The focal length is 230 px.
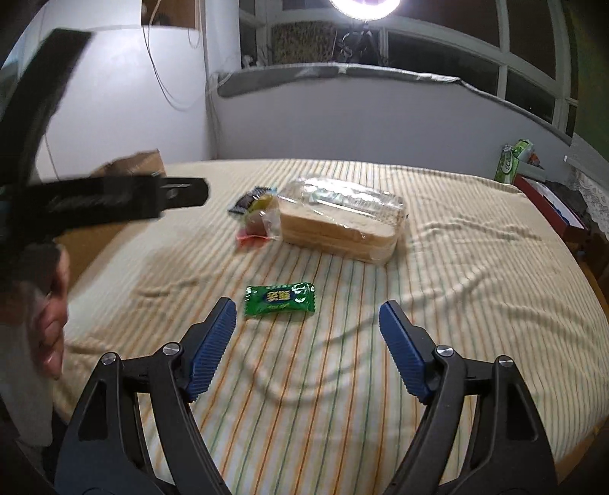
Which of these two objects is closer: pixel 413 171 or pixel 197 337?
pixel 197 337

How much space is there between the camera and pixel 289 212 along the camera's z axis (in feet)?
0.634

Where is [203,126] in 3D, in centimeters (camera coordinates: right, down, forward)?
(-36.0, -40.2, 69.6)

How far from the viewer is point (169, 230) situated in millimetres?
231

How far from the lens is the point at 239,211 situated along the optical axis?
0.249 m

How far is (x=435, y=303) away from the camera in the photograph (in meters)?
0.146

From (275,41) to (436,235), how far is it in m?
1.449

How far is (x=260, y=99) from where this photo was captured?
670 millimetres

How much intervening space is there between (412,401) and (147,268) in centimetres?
23.2

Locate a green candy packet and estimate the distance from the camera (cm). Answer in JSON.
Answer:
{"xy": [279, 300], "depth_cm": 15.2}

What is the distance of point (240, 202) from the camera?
0.846ft

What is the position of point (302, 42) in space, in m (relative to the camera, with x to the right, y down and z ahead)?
(-0.021, -1.144, 0.987)

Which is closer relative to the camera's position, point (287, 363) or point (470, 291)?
point (287, 363)

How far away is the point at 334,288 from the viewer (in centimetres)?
16.5

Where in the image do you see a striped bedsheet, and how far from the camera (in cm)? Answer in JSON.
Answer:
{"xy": [342, 380], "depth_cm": 11.2}

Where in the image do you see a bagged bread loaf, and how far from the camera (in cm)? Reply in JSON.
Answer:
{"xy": [342, 225], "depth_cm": 17.8}

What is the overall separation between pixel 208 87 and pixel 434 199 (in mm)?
806

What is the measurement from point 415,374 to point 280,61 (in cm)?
149.1

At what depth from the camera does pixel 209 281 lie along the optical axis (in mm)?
172
